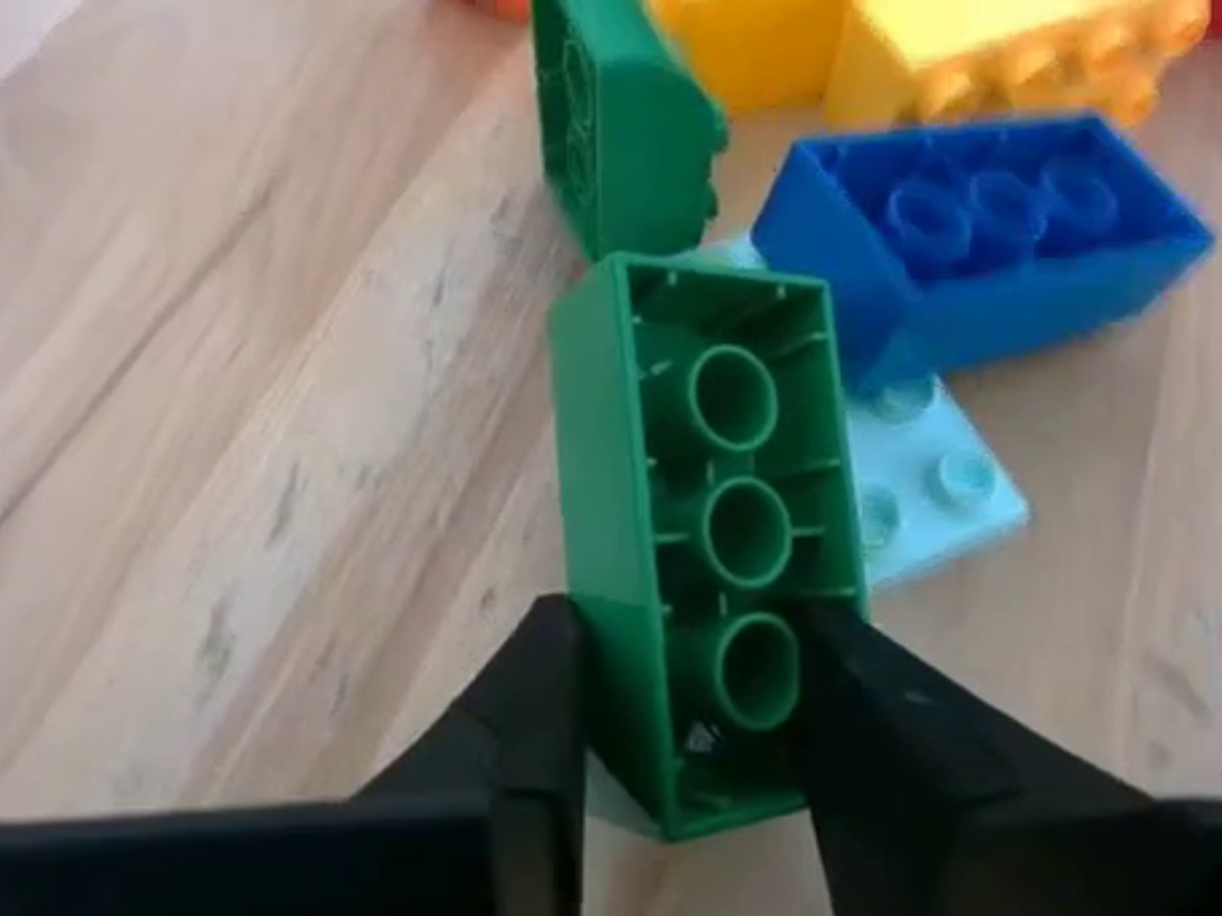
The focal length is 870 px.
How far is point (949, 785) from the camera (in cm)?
6.2
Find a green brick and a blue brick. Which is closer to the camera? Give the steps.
Green brick: at (718, 562), depth ≈ 10.0 cm
Blue brick: at (981, 229), depth ≈ 12.4 cm
Comparison: 10.0 < 12.4
Answer: green brick
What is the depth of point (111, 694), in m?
0.125
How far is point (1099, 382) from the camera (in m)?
0.147
